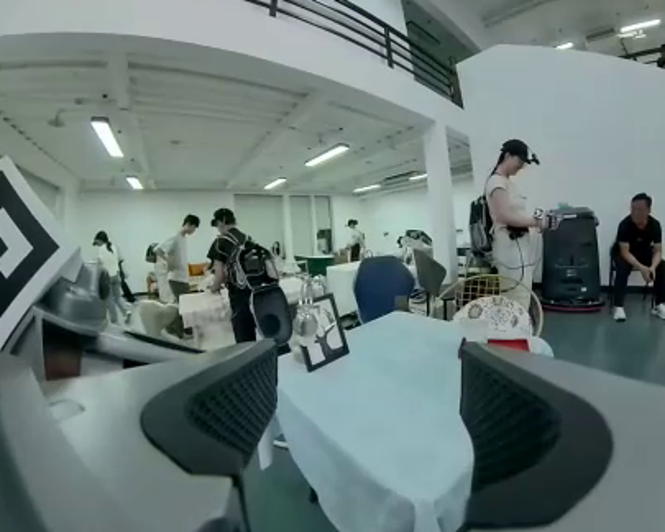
Prompt: distance from pixel x=375, y=115 to pixel x=499, y=68 (m)?
Response: 1.96 m

Prompt: From where the camera sits, does pixel x=261, y=92 lie nearer than pixel x=192, y=25?
Response: no

Prompt: Find the depth of pixel x=378, y=302. Give it in m.
Response: 1.59 m

Prompt: Can you tell how far pixel x=499, y=68 is from the camera (m)?
Response: 2.27 m

Prompt: Depth comparison between pixel x=385, y=102 and pixel x=375, y=115: which is farther?
Response: pixel x=375, y=115

Prompt: Please tell me the depth of pixel x=376, y=61 as seen from the camera. Give it in m.
Response: 2.00 m

Prompt: Find the distance between pixel x=378, y=302 and pixel x=385, y=102. Give it in m.
Response: 1.99 m

